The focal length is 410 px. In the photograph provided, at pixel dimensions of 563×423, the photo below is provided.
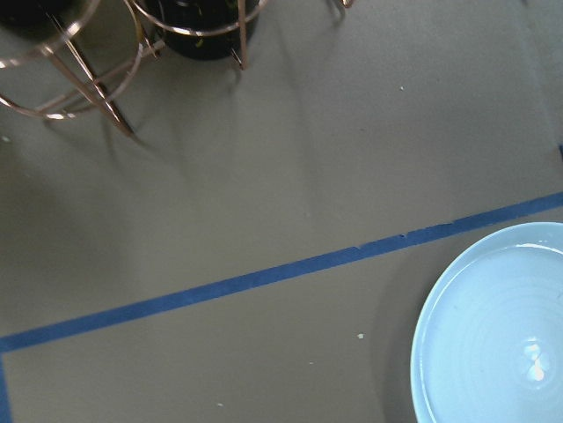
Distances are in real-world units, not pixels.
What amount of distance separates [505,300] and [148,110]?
0.889 ft

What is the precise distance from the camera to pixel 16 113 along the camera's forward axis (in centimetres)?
25.5

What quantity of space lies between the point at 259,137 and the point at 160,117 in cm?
6.5

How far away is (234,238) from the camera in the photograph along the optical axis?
0.260 m

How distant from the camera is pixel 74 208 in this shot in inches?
10.07

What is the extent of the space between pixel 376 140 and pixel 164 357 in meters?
0.196

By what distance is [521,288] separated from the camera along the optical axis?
0.282 m

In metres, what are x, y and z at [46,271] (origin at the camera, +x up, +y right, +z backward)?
(-0.035, -0.144, -0.250)

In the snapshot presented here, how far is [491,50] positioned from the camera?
29.3cm

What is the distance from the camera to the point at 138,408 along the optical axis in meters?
0.247

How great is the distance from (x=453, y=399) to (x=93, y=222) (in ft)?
0.854

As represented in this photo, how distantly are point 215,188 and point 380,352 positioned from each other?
0.489 ft

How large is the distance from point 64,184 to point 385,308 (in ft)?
0.716

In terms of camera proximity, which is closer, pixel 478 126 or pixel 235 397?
pixel 235 397

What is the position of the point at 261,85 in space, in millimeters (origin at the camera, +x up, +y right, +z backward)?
(85, -13, -273)

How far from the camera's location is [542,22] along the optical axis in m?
0.300

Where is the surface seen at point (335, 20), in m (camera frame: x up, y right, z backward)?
(0.134, 0.037, -0.283)

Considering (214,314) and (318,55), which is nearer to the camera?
(214,314)

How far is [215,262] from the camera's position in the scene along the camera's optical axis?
0.259 m

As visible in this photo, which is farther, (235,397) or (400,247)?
(400,247)

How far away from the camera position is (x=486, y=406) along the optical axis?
0.272 metres
